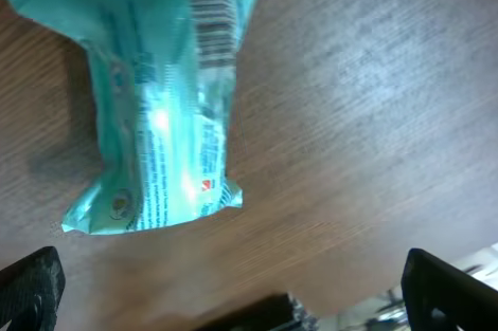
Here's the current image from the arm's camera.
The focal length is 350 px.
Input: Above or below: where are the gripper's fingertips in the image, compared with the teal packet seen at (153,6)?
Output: below
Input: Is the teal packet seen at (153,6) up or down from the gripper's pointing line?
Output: up
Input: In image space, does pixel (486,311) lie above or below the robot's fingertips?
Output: below
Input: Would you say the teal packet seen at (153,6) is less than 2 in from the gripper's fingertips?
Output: no
